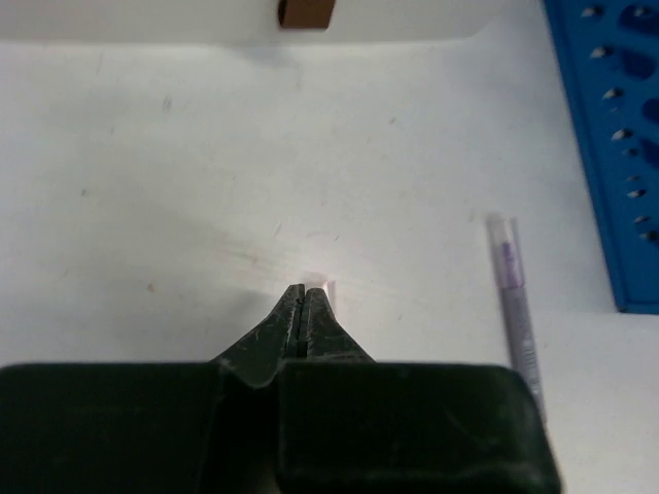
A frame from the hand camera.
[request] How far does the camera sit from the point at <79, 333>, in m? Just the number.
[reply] 0.160
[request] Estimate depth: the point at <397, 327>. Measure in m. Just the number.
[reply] 0.206
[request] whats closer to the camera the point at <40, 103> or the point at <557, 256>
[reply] point at <40, 103>
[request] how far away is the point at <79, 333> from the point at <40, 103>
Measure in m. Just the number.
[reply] 0.095
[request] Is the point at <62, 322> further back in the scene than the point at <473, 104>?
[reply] no
